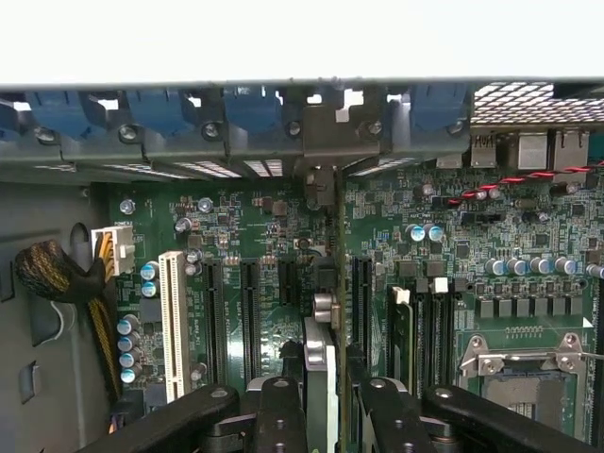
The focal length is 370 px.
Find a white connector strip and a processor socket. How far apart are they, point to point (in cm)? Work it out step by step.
White connector strip: at (173, 321), depth: about 19.5 cm
Processor socket: at (519, 377), depth: about 21.4 cm
Gap in the image plane: about 19.8 cm
Depth gap = 21.4 - 19.5 = 1.9 cm
Total distance = sqrt(gap in the image plane^2 + depth gap^2) = sqrt(19.8^2 + 1.9^2) = 19.9 cm
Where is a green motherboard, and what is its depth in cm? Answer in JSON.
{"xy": [265, 236], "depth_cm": 20.3}
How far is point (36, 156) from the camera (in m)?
0.09
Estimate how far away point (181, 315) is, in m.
0.20
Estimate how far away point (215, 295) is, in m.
0.20
